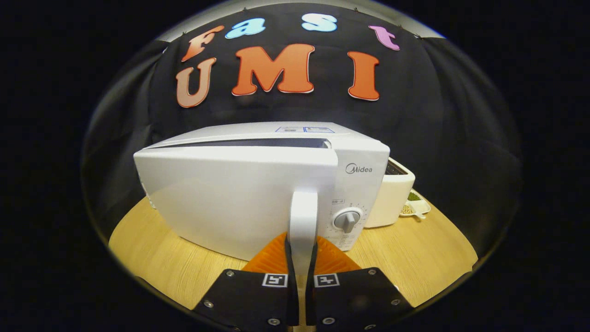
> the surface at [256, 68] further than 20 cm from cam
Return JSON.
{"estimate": true}
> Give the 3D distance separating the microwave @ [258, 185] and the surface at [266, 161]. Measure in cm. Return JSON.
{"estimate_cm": 2.8}
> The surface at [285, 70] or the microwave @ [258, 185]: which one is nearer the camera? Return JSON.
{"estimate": "microwave @ [258, 185]"}
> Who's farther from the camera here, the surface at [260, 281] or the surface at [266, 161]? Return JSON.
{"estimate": "surface at [266, 161]"}
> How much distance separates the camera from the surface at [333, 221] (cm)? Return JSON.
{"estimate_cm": 19.7}
